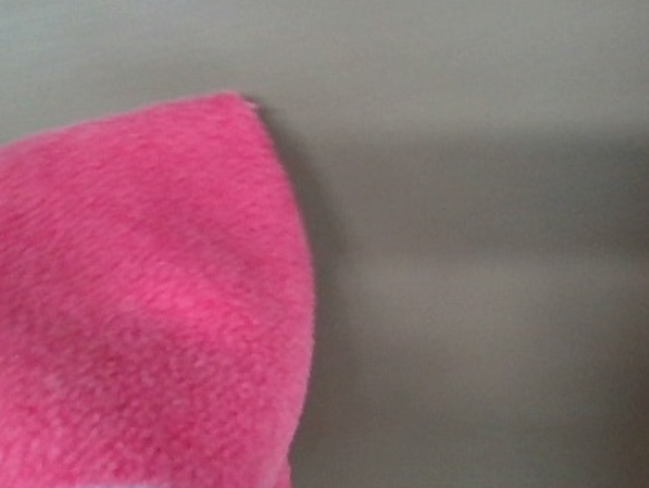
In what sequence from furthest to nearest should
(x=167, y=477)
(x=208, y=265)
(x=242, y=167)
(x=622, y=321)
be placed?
(x=622, y=321)
(x=242, y=167)
(x=208, y=265)
(x=167, y=477)

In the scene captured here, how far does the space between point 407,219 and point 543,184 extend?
0.113ft

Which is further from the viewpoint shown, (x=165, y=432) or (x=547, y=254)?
(x=547, y=254)

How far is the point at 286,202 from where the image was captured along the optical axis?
6.47 inches

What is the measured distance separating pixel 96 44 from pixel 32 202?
0.150 ft

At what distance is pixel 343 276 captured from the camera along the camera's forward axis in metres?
0.18

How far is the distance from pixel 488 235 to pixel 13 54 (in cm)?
12.5

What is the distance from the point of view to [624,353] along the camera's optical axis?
0.19 metres

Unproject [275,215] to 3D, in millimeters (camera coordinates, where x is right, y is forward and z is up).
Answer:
(-11, 161, 6)

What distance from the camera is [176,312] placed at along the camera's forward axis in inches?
5.35

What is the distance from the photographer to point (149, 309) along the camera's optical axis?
0.14 m

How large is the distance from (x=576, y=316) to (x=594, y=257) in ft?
0.05

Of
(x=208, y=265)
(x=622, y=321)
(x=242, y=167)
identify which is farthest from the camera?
(x=622, y=321)

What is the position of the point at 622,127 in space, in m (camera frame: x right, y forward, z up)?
(0.072, 0.178, 0.028)

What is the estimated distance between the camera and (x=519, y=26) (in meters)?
0.17

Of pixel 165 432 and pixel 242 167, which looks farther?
pixel 242 167

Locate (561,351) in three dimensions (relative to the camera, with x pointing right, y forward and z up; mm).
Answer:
(63, 191, -29)

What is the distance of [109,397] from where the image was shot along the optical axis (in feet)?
0.39

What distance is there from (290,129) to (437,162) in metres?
0.04

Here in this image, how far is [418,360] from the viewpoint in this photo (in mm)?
191

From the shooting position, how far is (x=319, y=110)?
0.17 metres

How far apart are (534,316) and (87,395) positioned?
4.69 inches

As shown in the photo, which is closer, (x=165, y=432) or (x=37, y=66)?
(x=165, y=432)
